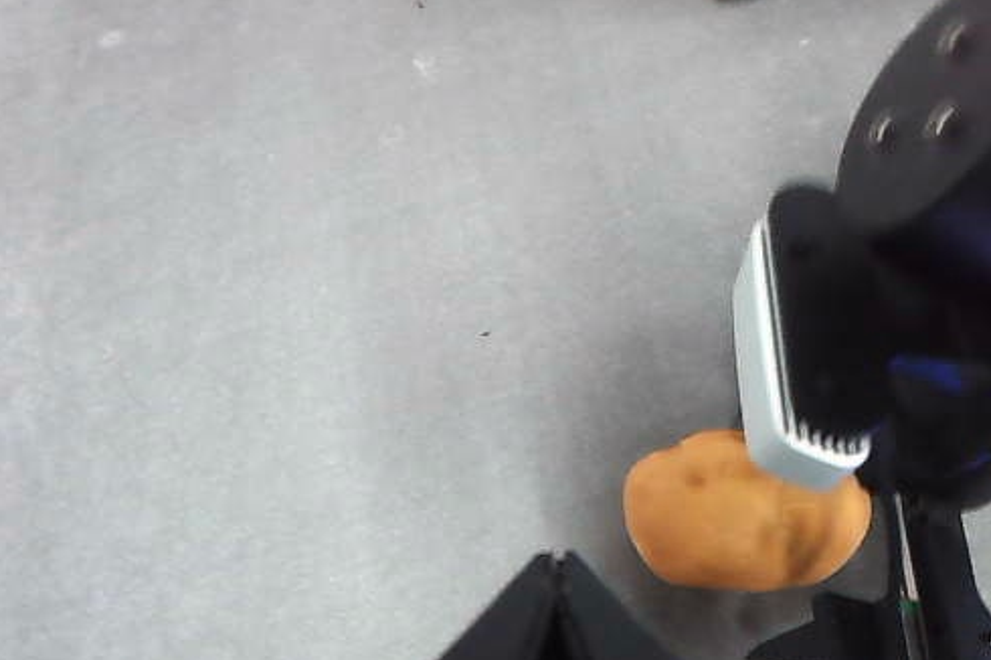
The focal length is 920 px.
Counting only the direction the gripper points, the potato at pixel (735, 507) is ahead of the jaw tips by 205 mm.
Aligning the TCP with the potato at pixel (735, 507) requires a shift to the right.
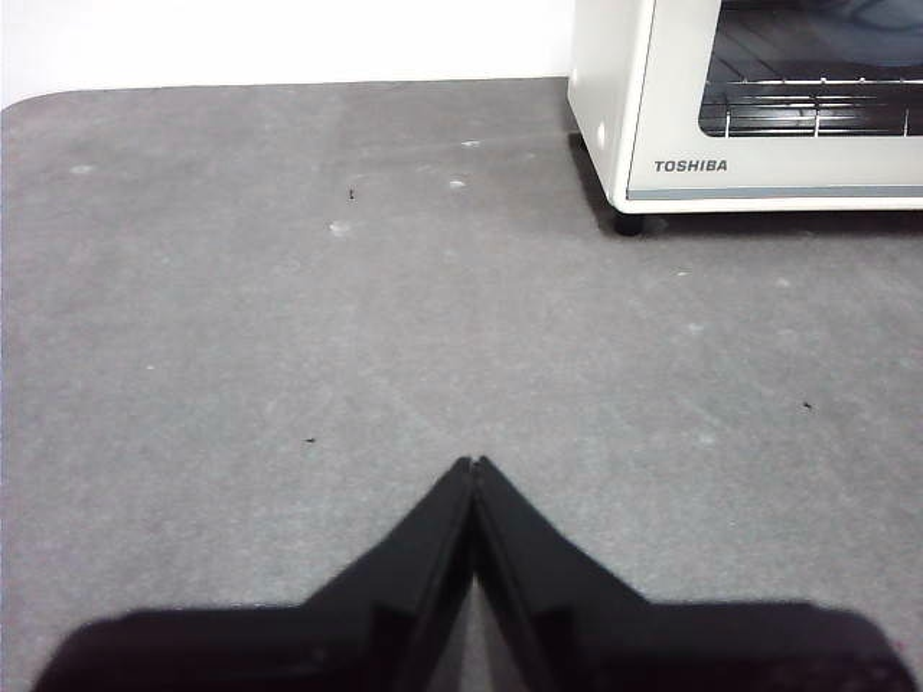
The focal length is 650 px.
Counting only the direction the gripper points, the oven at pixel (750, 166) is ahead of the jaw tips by 277 mm.
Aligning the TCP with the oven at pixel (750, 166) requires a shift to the right.
